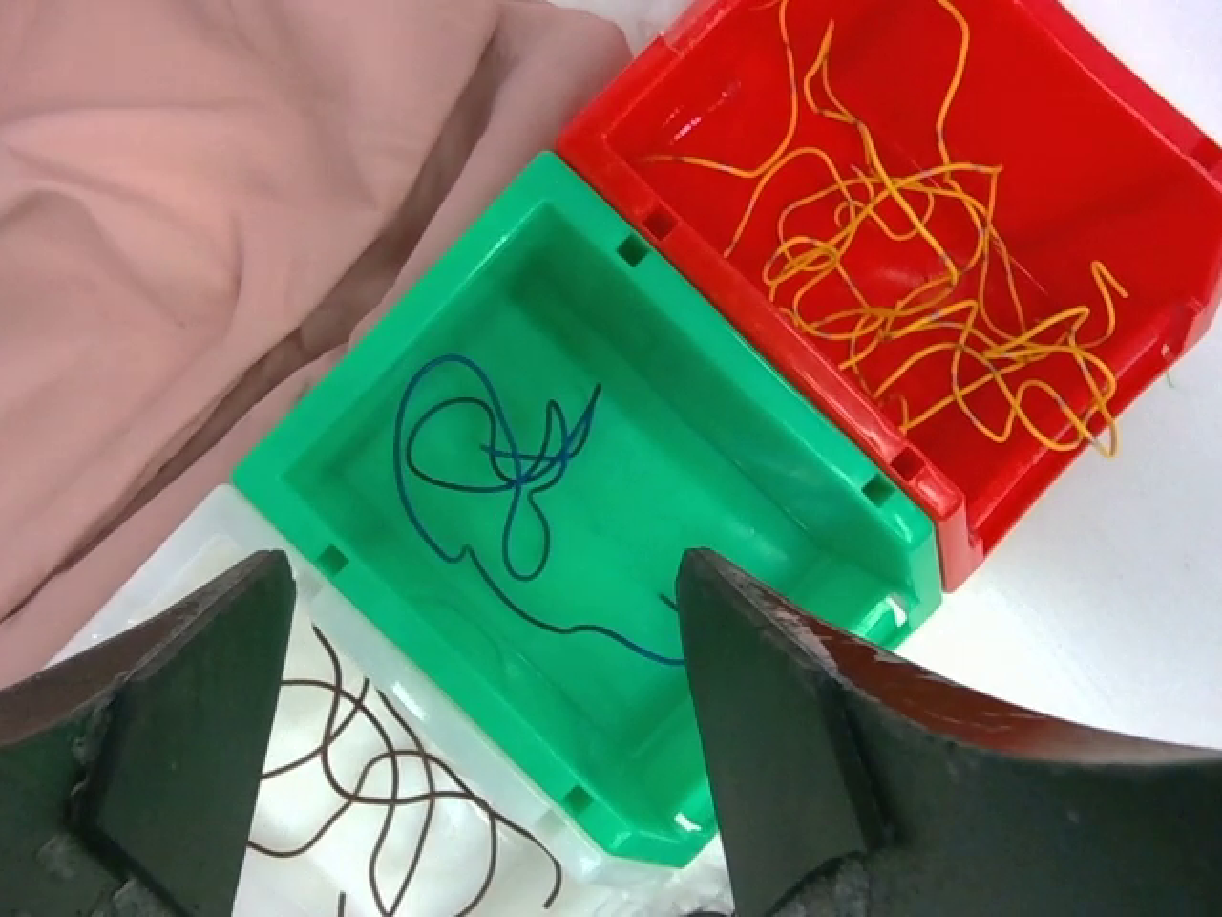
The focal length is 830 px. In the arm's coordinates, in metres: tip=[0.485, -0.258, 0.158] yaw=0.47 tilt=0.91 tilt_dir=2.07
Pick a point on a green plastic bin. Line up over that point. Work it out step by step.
Green plastic bin: at (715, 467)
Where the gripper would land: (504, 526)
Error right in the image ~ 0.073 m
Error up in the image ~ 0.021 m
Image right, in the arm's axes = (cos(yaw), sin(yaw)) = (cos(0.47), sin(0.47)) = (0.892, 0.453)
Image up, in the arm's axes = (-sin(yaw), cos(yaw)) = (-0.453, 0.892)
Move = error right * image right + error up * image up = 0.073 * (0.892, 0.453) + 0.021 * (-0.453, 0.892) = (0.056, 0.052) m
New position = tip + move = (0.485, -0.258) + (0.056, 0.052) = (0.541, -0.206) m
Distance to move = sqrt(0.056**2 + 0.052**2) = 0.076 m
Already lined up (within 0.02 m)? 0.076 >= 0.02, so no
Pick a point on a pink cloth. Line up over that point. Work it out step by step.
Pink cloth: at (50, 214)
Where the gripper would land: (504, 526)
Error right in the image ~ -0.145 m
Error up in the image ~ 0.103 m
Image right, in the arm's axes = (cos(yaw), sin(yaw)) = (cos(0.47), sin(0.47)) = (0.892, 0.453)
Image up, in the arm's axes = (-sin(yaw), cos(yaw)) = (-0.453, 0.892)
Move = error right * image right + error up * image up = -0.145 * (0.892, 0.453) + 0.103 * (-0.453, 0.892) = (-0.176, 0.026) m
New position = tip + move = (0.485, -0.258) + (-0.176, 0.026) = (0.309, -0.232) m
Distance to move = sqrt((-0.176)**2 + 0.026**2) = 0.178 m
Already lined up (within 0.02 m)? 0.178 >= 0.02, so no
